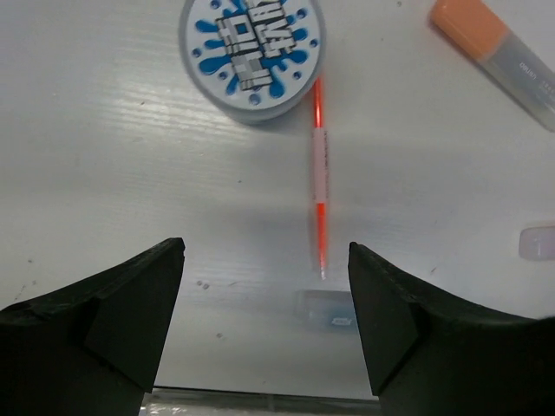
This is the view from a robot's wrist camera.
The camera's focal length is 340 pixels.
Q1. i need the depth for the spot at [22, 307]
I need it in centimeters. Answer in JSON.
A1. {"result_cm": 7.5}

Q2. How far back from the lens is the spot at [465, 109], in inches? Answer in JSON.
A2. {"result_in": 8.8}

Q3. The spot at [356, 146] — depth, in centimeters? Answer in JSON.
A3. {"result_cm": 22.5}

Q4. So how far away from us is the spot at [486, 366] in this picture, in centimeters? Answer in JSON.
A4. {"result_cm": 5.3}

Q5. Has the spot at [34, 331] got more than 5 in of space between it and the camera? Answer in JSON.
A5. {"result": false}

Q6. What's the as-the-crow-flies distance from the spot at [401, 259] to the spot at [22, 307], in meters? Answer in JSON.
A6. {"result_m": 0.221}

